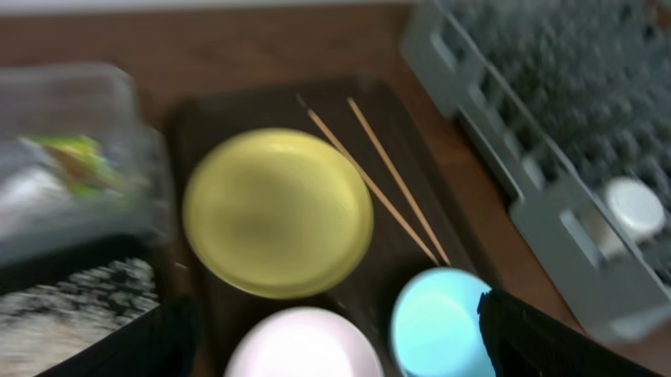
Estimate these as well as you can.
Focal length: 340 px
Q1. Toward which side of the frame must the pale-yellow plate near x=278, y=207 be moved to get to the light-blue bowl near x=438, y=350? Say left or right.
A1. Right

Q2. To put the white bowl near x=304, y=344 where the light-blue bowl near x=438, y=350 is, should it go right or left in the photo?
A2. Right

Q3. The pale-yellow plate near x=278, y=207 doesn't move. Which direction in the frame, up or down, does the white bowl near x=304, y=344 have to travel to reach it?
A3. Up

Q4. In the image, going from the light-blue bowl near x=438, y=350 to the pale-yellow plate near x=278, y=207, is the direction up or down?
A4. Up

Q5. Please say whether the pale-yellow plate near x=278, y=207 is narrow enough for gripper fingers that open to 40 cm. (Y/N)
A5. Y

